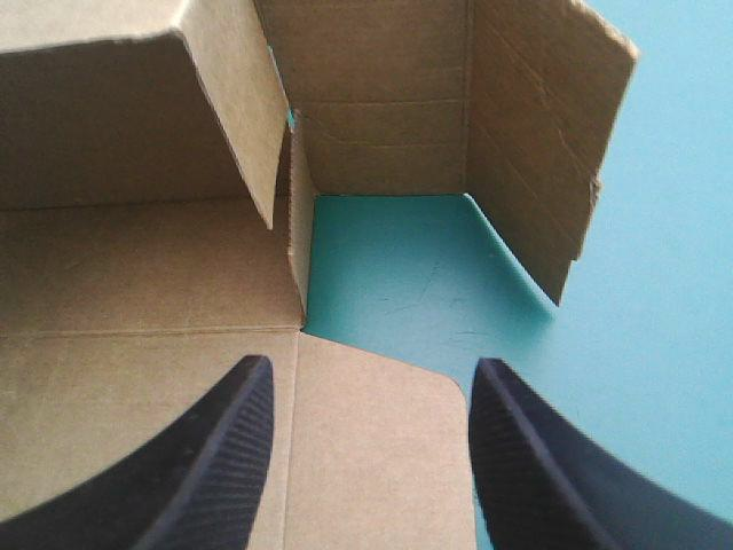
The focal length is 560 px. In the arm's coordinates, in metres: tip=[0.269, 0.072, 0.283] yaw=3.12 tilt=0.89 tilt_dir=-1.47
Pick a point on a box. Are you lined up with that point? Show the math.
Box: at (212, 241)
Where the gripper would land if lowered straight down: (421, 502)
Gap right in the picture: about -0.130 m
Gap up in the picture: about 0.156 m
Picture right, in the arm's axes = (cos(yaw), sin(yaw)) = (cos(3.12), sin(3.12)) = (-1.000, 0.022)
Picture up, in the arm's axes = (-sin(yaw), cos(yaw)) = (-0.022, -1.000)
Move = gap right * picture right + gap up * picture up = -0.130 * (-1.000, 0.022) + 0.156 * (-0.022, -1.000) = (0.127, -0.159) m
New position = tip + move = (0.269, 0.072) + (0.127, -0.159) = (0.396, -0.087) m
Distance to move = sqrt(0.127^2 + (-0.159)^2) = 0.203 m
Lined up (within 0.02 m)? 0.203 >= 0.02, so no
